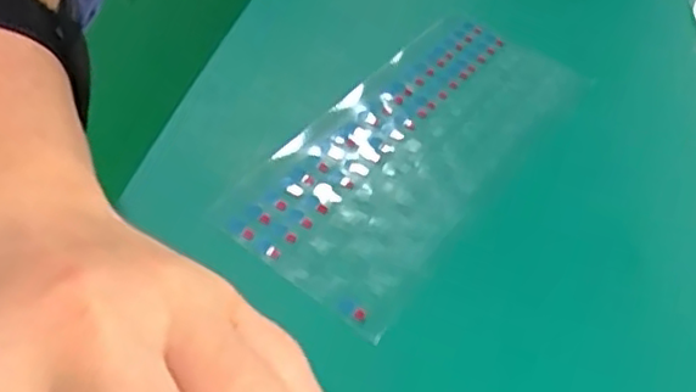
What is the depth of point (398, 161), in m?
0.24
